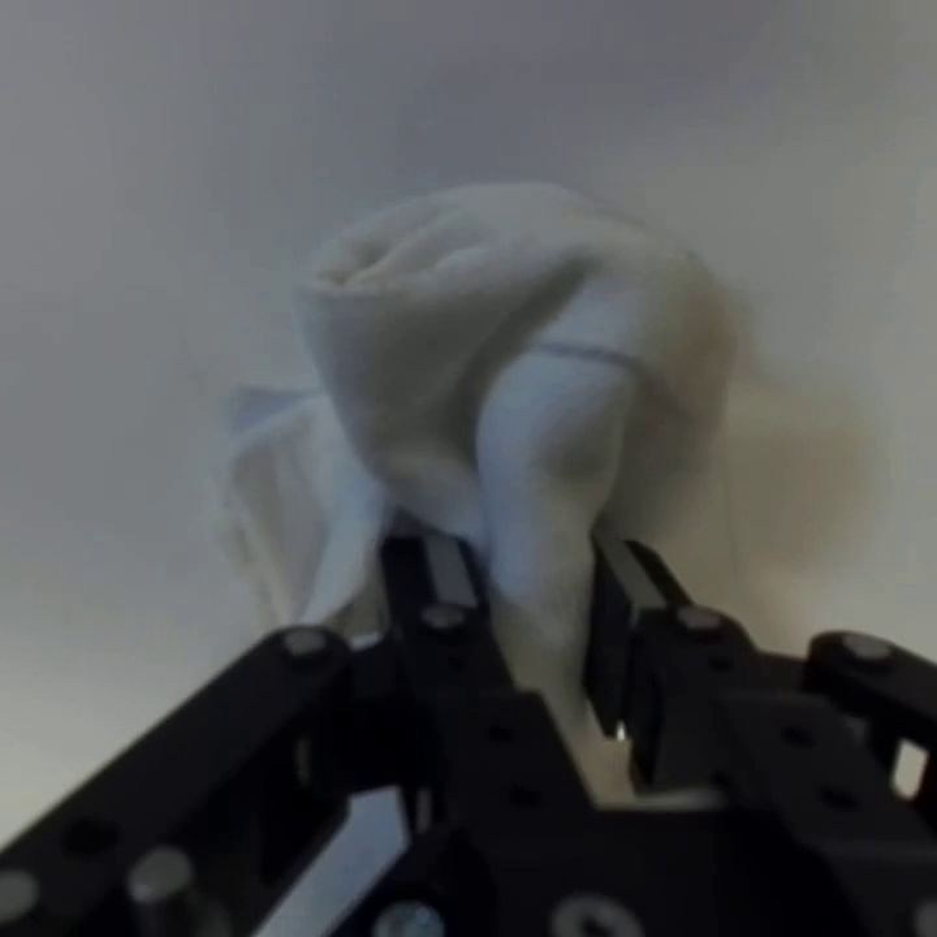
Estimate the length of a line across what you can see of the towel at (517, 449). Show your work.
Real size ≈ 6.8 cm
Endpoints: (311, 358), (661, 513)
Size in the image = √((661 − 311)² + (513 − 358)²) = 383 px
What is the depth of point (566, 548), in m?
0.151
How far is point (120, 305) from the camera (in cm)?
17.8
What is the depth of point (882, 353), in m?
0.179
